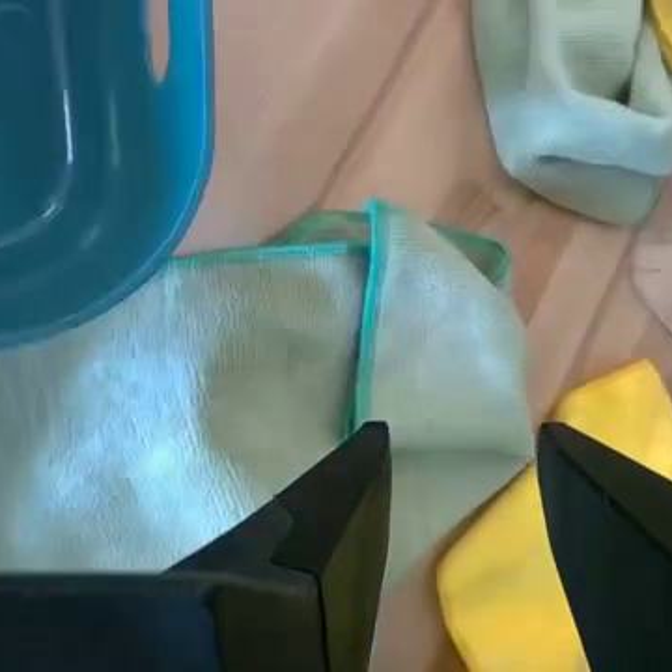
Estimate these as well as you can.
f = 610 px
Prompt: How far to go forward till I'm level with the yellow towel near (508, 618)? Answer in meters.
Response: Roughly 0.176 m.

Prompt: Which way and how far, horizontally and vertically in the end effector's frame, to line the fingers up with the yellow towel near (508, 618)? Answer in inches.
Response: The in-plane displacement from the gripper axis to the yellow towel near (508, 618) amounts to 1.8 in to the right and 8.4 in down.

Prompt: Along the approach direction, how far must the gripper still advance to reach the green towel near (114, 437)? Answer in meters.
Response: Roughly 0.100 m ahead of the tips.

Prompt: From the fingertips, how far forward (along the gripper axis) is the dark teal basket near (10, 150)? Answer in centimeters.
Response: Approx. 12.9 cm.

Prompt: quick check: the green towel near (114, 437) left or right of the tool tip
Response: I'd say left.

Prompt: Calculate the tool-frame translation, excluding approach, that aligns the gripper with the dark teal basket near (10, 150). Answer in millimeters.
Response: The gripper should go 155 mm to the left and 47 mm up.

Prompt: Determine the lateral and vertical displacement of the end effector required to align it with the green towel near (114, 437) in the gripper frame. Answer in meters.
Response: The in-plane displacement from the gripper axis to the green towel near (114, 437) amounts to 0.120 m to the left and 0.054 m down.

